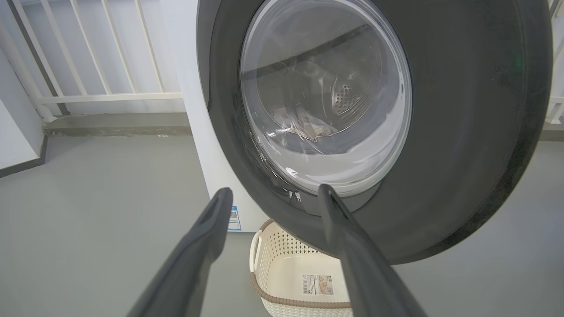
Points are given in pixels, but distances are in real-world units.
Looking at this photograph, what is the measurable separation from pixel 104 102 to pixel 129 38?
44.4 centimetres

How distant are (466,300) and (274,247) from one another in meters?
0.469

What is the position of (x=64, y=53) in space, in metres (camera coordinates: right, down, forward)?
(-1.058, -0.494, 0.985)

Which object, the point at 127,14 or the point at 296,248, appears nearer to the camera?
the point at 296,248

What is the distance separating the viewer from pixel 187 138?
1.165 metres

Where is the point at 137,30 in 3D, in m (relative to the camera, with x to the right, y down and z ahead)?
(-0.645, -0.558, 0.930)

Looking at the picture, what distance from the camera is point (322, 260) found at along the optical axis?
22.85 inches

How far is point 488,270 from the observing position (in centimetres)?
52.4

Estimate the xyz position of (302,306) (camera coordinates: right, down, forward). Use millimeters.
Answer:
(38, 269, 369)

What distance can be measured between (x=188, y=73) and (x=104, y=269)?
0.590 metres

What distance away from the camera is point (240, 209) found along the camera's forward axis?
601 millimetres

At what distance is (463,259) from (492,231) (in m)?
0.182

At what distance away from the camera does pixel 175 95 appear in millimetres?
1067

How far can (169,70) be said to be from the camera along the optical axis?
1.019 m

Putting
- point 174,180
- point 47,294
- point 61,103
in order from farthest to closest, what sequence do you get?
point 61,103 → point 174,180 → point 47,294

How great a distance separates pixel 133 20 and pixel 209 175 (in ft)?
2.870

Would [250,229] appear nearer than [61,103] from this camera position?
Yes

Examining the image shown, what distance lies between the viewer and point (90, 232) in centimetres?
67.8

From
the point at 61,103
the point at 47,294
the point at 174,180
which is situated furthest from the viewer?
the point at 61,103

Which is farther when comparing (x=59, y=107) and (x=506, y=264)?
(x=59, y=107)

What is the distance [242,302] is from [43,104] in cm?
153.3

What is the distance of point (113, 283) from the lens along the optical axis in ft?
1.767

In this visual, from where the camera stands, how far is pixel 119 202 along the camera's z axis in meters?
0.790
